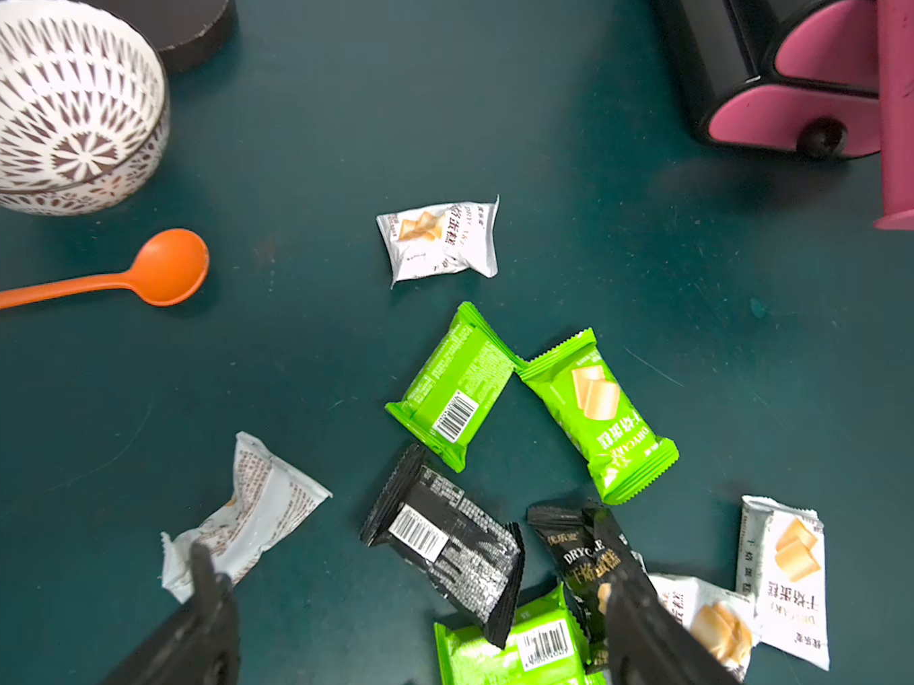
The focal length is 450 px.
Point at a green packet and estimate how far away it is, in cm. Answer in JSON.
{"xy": [568, 375], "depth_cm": 26.4}
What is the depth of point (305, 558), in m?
0.23
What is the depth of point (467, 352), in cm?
26.0
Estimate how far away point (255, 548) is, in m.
0.19
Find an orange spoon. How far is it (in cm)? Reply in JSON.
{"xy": [164, 277], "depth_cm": 24.2}
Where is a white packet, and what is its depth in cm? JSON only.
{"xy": [783, 537], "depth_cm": 25.5}
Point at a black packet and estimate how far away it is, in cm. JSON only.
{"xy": [425, 518], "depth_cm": 22.0}
